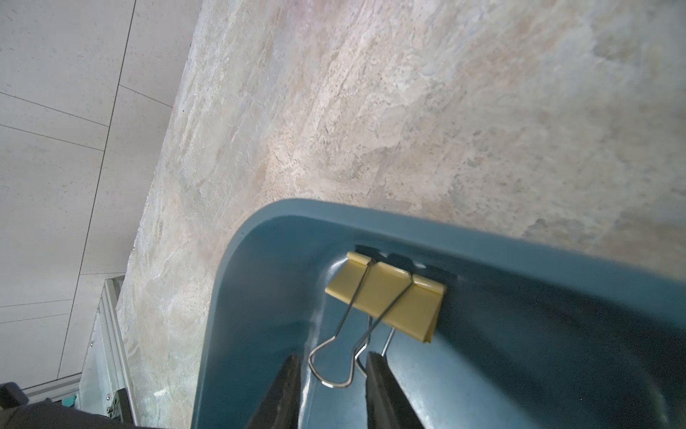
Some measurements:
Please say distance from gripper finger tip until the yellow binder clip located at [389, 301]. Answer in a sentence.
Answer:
From the fingertips, the distance to the yellow binder clip located at [389, 301] comes to 3.5 centimeters.
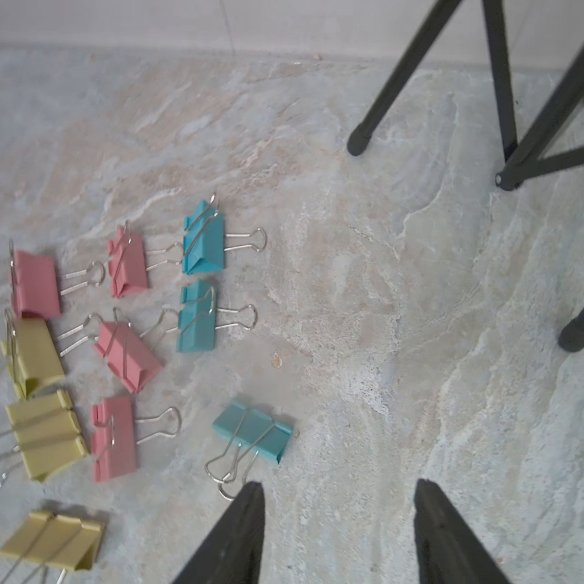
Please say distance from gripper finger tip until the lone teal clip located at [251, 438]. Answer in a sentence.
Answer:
From the fingertips, the distance to the lone teal clip located at [251, 438] comes to 14.8 centimeters.
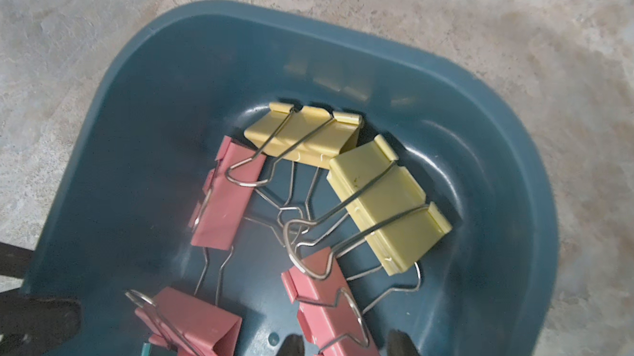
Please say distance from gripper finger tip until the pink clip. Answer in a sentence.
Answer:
From the fingertips, the distance to the pink clip comes to 3.8 centimeters.
